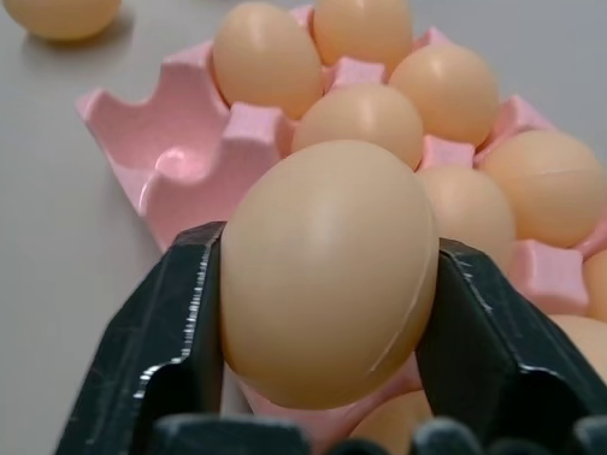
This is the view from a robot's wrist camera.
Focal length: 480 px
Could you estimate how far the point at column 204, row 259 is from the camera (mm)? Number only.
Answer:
77
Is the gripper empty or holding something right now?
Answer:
Holding an egg
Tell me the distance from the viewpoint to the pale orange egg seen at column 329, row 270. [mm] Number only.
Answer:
72
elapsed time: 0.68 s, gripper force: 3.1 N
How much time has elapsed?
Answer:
The elapsed time is 0.68 s.
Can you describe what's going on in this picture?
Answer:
A dark gripper is holding a tan egg up close to the camera. Below it, a pink tray with more eggs sits on a plain grey surface. Another egg lies outside the tray near the top left corner.
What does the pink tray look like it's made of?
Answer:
Glossy ceramic or plastic
